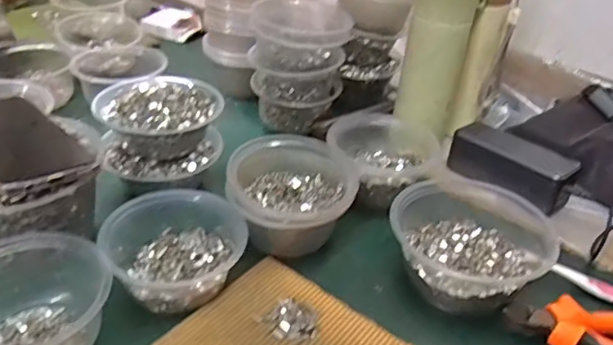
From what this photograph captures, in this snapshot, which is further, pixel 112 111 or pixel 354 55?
pixel 354 55

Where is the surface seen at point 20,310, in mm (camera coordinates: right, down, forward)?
(-223, 108, 422)

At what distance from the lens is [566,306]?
434 millimetres

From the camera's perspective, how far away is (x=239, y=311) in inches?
16.76

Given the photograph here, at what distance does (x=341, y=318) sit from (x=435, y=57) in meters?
0.308

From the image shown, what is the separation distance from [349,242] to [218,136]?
0.178 m

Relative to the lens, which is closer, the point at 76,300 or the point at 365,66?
the point at 76,300

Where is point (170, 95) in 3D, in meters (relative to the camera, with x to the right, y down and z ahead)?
(-0.135, -0.076, 0.534)

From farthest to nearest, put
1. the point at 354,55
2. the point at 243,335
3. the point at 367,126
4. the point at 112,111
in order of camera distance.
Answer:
the point at 354,55
the point at 367,126
the point at 112,111
the point at 243,335

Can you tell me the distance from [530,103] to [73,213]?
59.2 centimetres

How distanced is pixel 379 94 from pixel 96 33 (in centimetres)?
46.2

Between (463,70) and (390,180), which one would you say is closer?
(390,180)

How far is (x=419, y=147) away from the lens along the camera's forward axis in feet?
1.928

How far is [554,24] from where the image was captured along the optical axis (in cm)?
68.9

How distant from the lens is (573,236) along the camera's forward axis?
53.3 cm

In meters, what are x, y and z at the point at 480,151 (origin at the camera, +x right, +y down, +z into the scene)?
(0.191, -0.023, 0.593)

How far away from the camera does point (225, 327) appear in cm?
41.2

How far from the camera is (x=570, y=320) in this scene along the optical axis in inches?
16.72

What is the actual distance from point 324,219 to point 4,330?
0.847ft

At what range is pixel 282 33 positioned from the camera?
588 mm

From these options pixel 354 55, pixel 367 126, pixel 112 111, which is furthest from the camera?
pixel 354 55

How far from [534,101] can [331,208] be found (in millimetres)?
422

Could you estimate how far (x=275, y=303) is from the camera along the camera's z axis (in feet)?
1.430
